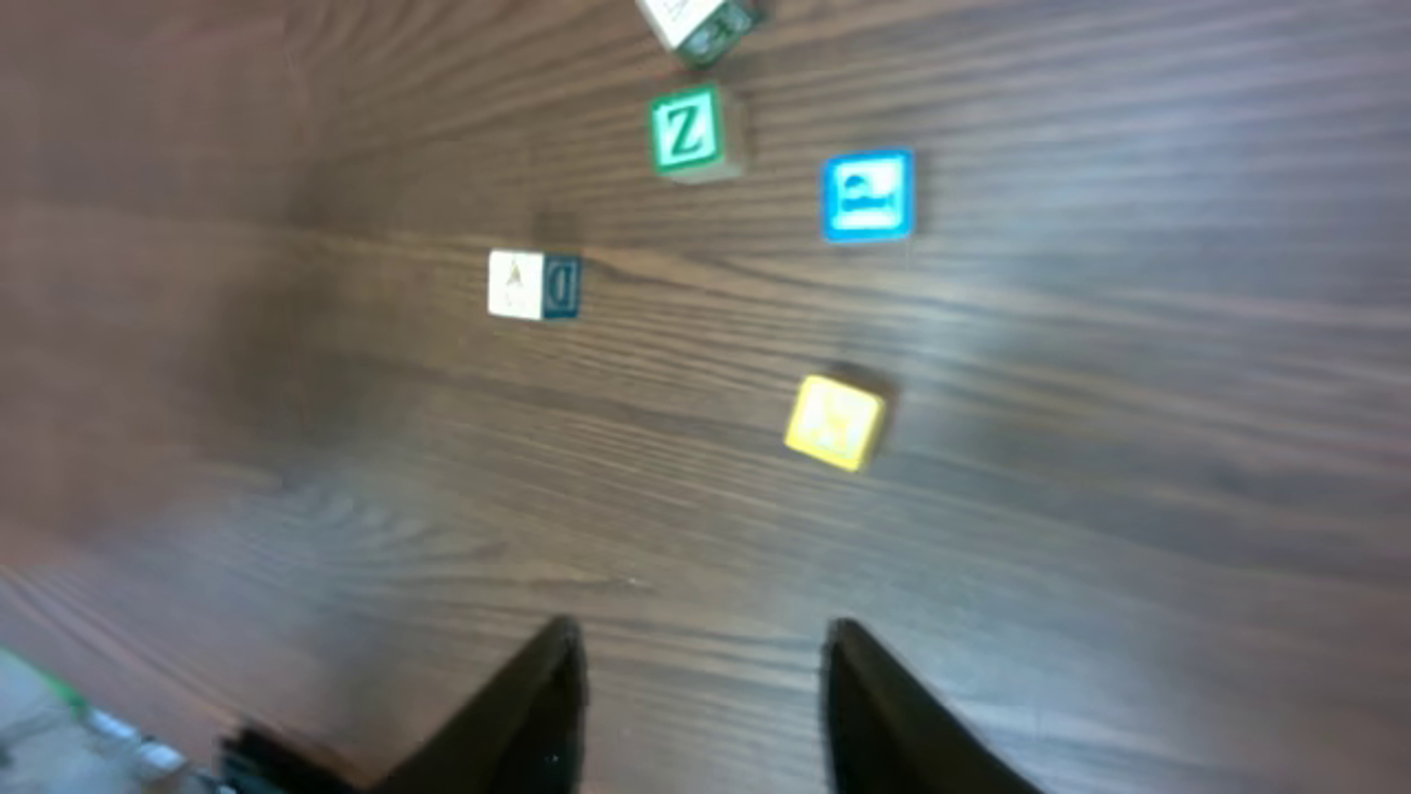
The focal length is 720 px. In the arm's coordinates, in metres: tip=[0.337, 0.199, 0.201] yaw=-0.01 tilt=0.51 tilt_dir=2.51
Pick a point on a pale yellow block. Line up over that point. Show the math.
Pale yellow block: pixel (834, 426)
Where the gripper would land: (921, 414)
Offset right in the picture ≈ -0.028 m
Offset up in the picture ≈ -0.001 m
Picture right, in the arm's axes = (cos(yaw), sin(yaw)) = (cos(-0.01), sin(-0.01)) = (1.000, -0.010)
Picture up, in the arm's axes = (-sin(yaw), cos(yaw)) = (0.010, 1.000)
Move = offset right × picture right + offset up × picture up = -0.028 × (1.000, -0.010) + (-0.001) × (0.010, 1.000) = (-0.028, -0.001) m
New position = tip + move = (0.337, 0.199) + (-0.028, -0.001) = (0.309, 0.198) m
Length of the move = √((-0.028)² + (-0.001)²) = 0.028 m
Lined up already (within 0.02 m)? 0.028 ≥ 0.02, so no
